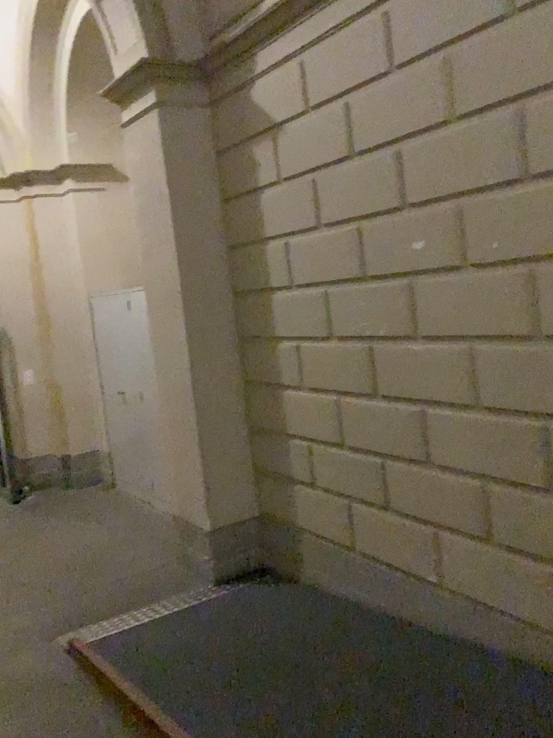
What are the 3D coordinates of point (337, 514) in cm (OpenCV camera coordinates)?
(32, 77, 399)

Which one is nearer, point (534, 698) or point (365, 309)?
point (534, 698)

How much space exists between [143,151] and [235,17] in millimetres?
921

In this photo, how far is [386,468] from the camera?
3.55m

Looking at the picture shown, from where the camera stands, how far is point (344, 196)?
352 centimetres

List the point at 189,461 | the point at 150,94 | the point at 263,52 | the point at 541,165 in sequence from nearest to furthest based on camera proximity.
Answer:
the point at 541,165 → the point at 263,52 → the point at 150,94 → the point at 189,461

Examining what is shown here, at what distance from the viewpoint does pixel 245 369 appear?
460cm

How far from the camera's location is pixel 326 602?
3968mm

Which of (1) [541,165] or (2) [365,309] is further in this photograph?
(2) [365,309]

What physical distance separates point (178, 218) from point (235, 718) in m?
2.82

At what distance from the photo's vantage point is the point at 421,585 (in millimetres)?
3449

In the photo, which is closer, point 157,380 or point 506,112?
point 506,112

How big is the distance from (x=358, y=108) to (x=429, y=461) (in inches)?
63.1

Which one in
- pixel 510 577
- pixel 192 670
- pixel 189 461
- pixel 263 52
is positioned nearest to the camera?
pixel 510 577

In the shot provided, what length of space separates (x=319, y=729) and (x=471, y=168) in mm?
2118

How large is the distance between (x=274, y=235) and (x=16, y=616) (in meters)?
2.64

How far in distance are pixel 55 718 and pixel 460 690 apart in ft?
5.79

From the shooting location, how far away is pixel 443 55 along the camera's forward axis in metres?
2.83

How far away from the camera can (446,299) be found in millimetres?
3024

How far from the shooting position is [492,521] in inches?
118

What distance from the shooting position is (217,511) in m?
4.68

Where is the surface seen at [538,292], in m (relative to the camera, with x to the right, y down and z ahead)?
(0.93, -0.27, 2.62)

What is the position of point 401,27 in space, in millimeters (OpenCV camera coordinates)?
(509, -1395, 3009)
